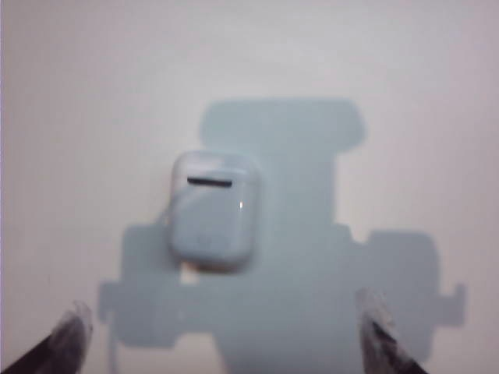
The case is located eight centimetres from the end effector's fingertips.
